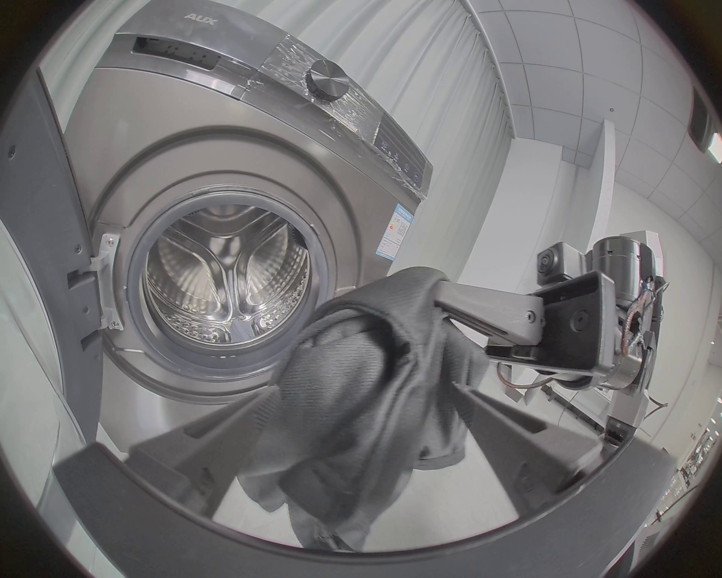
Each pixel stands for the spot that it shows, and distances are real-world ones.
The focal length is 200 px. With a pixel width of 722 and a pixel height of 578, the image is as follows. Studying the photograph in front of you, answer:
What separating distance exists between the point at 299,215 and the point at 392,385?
26.1cm

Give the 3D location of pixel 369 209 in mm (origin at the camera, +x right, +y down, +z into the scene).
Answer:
(16, -141, 333)

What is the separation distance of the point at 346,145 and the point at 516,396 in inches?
80.30

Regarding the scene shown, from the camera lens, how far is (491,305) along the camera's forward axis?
0.318ft

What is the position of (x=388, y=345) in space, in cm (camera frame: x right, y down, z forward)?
(1.3, 2.6, 8.6)

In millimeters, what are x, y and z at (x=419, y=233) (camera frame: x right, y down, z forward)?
(439, -411, 1395)

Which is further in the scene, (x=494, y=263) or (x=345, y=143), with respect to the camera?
(x=494, y=263)

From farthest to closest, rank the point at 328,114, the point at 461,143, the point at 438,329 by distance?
the point at 461,143 → the point at 328,114 → the point at 438,329

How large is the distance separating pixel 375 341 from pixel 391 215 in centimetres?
33.4

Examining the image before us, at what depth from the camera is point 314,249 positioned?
1.011 feet

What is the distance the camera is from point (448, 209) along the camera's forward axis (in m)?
1.497

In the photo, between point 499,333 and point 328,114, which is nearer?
point 499,333

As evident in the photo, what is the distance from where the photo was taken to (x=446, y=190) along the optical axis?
136.9cm

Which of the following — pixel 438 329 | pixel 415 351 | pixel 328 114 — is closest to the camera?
pixel 415 351

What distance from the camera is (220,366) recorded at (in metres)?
0.297

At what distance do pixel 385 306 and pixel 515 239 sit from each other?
8.735 feet

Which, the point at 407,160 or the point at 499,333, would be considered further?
the point at 407,160

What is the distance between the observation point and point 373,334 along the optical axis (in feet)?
0.288

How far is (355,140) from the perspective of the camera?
247 millimetres

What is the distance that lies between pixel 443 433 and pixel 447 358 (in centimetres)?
5.2

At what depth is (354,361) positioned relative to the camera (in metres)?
0.084

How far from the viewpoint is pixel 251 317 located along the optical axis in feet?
1.941

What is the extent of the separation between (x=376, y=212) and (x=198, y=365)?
0.420m
